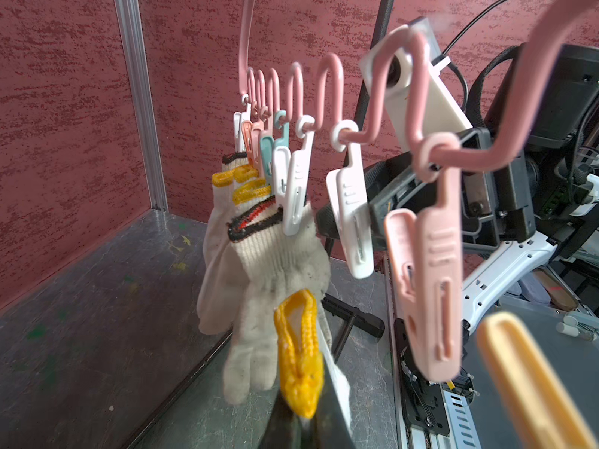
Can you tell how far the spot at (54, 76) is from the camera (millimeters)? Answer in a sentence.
The camera is separated from the spot at (54, 76) by 479 millimeters.

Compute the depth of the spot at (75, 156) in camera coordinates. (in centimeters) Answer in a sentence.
Measured from the camera, the spot at (75, 156) is 54.8 centimeters away.

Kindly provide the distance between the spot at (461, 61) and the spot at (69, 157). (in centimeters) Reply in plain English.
Straight-line distance, the spot at (461, 61) to the spot at (69, 157): 82.5 centimeters.

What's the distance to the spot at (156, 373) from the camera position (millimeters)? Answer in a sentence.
From the lens, the spot at (156, 373) is about 420 millimeters away.

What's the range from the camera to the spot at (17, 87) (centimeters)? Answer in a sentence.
From where the picture was taken, the spot at (17, 87) is about 43.0 centimeters away.

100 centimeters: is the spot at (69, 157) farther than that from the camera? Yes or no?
No.

